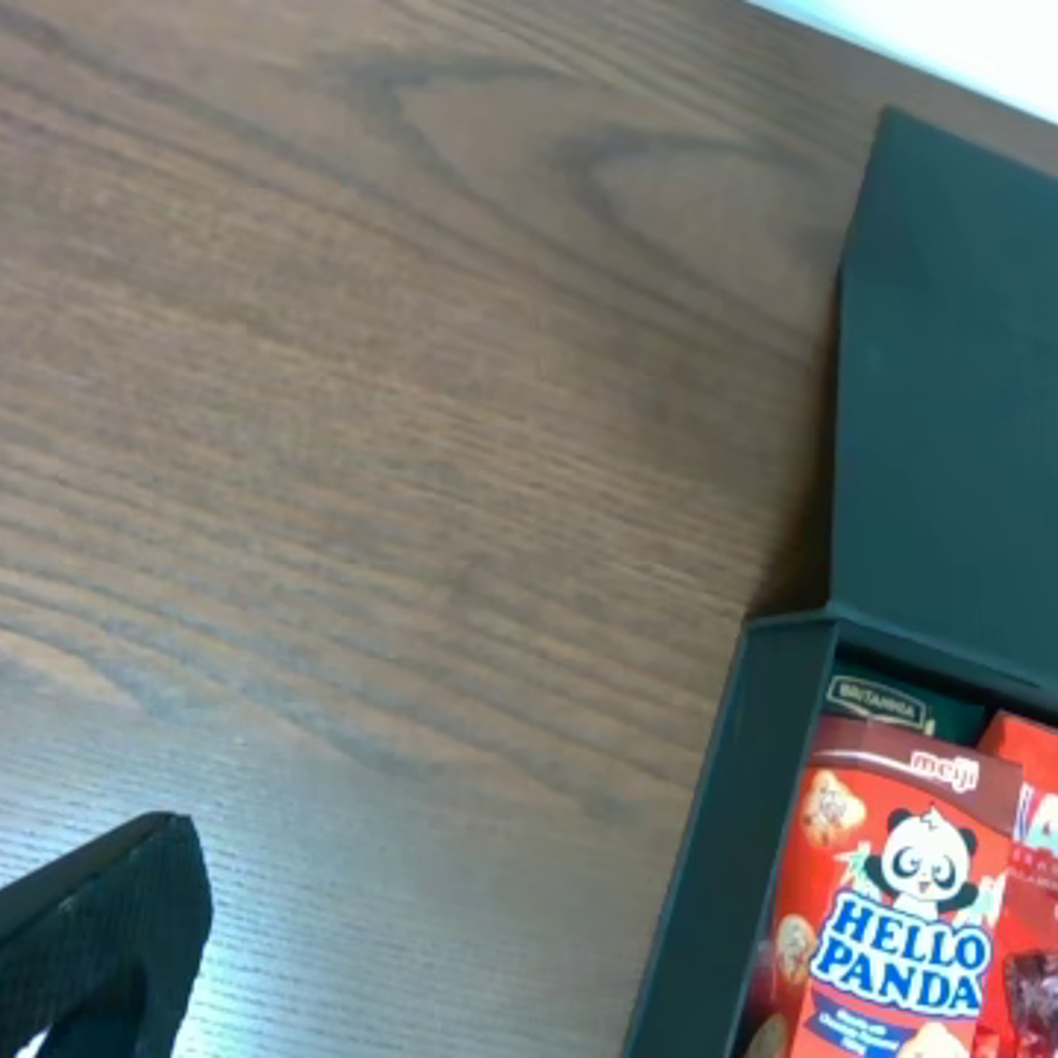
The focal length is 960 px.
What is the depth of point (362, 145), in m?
0.375
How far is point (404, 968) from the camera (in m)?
0.339
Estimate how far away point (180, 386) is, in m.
0.348
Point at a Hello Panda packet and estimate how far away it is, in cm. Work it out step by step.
Position in the image: (874, 959)
Edges: (778, 881), (993, 933)
Apparent size = √((993 − 778)² + (933 − 881)²) = 221 px
True size ≈ 6.9 cm
Depth = focal length × true size / apparent size = 960 × 6.9 / 221 = 30.0 cm
